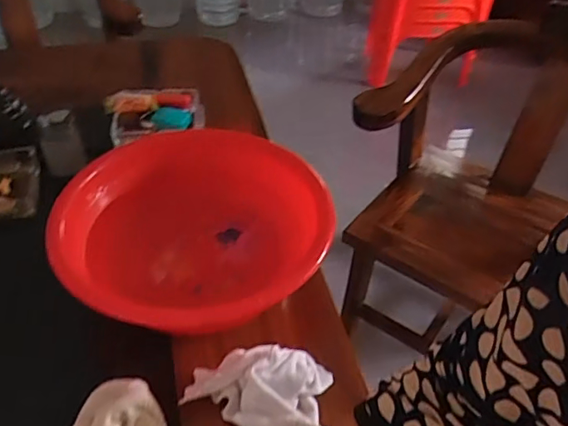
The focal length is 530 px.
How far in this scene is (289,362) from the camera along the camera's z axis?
0.505 metres

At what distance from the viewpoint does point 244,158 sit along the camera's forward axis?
0.676 m

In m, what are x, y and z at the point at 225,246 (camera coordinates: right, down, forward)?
(-0.070, 0.041, 0.642)

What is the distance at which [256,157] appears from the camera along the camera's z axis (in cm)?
68.0

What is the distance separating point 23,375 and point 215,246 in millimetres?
256

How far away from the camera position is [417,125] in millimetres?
1265

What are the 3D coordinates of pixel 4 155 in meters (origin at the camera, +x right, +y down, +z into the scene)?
(-0.396, -0.082, 0.749)

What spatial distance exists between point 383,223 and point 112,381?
2.504 feet

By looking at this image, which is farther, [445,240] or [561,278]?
[445,240]

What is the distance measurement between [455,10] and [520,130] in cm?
104.5

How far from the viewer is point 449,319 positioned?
133.0 centimetres

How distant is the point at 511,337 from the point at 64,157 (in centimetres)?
66.0

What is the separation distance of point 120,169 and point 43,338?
210 millimetres

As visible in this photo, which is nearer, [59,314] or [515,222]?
[59,314]

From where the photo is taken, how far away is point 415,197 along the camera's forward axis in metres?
1.207

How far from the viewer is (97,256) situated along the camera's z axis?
1.899 ft

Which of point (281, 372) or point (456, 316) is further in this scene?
point (456, 316)

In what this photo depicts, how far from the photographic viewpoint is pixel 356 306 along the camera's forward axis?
1319mm

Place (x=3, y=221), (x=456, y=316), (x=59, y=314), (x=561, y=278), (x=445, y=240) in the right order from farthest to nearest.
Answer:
(x=456, y=316) > (x=445, y=240) > (x=3, y=221) > (x=59, y=314) > (x=561, y=278)

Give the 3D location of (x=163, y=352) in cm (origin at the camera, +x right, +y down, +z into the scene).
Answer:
(-14.2, 16.4, 62.3)

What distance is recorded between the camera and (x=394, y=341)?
1.306m

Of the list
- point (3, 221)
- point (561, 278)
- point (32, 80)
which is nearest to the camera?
point (561, 278)

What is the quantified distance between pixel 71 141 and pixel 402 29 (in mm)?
1730
